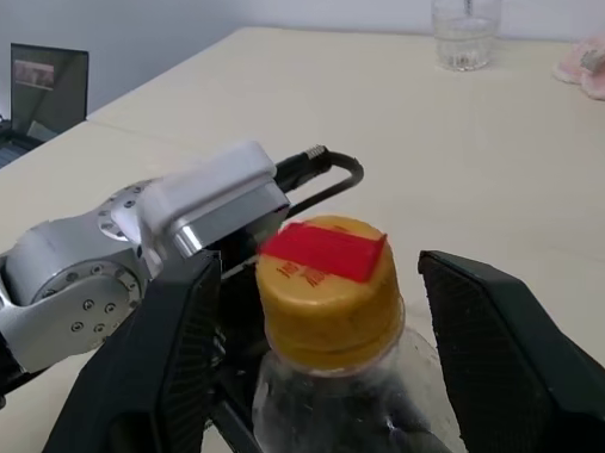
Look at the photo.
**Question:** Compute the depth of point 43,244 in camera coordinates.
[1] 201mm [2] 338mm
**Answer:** [1] 201mm

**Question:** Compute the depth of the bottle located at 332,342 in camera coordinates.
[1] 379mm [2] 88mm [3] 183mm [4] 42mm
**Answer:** [2] 88mm

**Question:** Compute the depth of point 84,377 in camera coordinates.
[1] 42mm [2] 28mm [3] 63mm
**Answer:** [3] 63mm

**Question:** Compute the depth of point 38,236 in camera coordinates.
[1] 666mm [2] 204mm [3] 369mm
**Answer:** [2] 204mm

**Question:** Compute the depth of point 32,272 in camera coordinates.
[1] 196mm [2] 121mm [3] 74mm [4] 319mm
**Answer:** [1] 196mm

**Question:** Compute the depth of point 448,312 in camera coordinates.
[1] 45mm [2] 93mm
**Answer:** [2] 93mm

